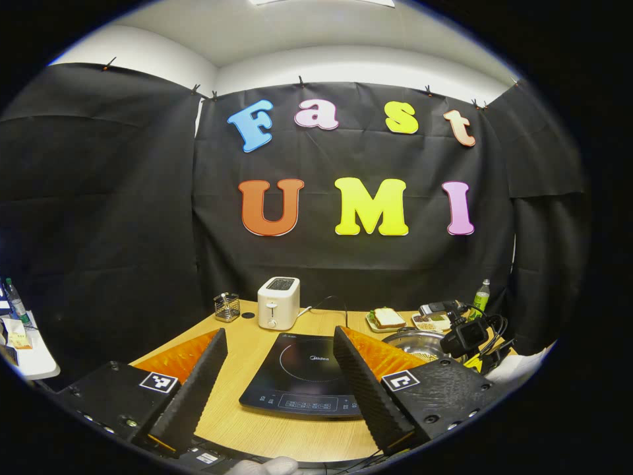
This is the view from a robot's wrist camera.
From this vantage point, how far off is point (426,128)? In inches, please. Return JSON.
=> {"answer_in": 34.7}
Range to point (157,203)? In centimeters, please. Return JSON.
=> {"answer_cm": 69.3}
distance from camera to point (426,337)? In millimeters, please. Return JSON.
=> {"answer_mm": 463}
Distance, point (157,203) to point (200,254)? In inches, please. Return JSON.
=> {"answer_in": 14.3}
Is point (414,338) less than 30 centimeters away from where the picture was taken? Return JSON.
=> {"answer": false}
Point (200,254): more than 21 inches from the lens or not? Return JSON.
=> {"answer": true}
